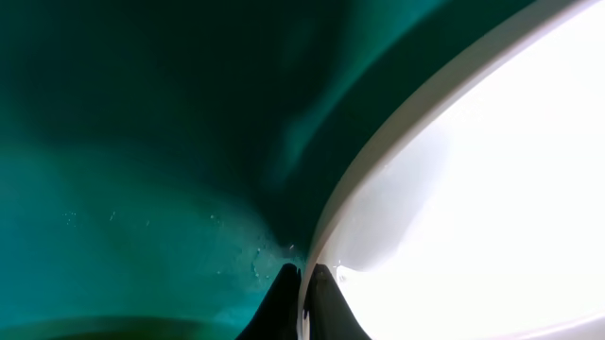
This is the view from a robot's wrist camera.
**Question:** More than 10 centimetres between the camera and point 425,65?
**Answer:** No.

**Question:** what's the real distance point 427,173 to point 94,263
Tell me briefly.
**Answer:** About 10.4 centimetres, straight-line.

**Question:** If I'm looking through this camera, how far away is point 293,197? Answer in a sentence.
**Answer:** It's 8.6 centimetres away.

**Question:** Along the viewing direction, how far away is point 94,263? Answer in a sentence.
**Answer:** Its depth is about 9.6 centimetres.

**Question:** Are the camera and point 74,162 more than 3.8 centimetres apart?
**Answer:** Yes.

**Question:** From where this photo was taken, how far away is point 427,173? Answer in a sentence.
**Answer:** The depth is 8.3 centimetres.

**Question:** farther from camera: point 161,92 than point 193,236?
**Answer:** No.

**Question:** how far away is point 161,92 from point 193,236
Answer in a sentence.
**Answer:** My estimate is 4.6 centimetres.

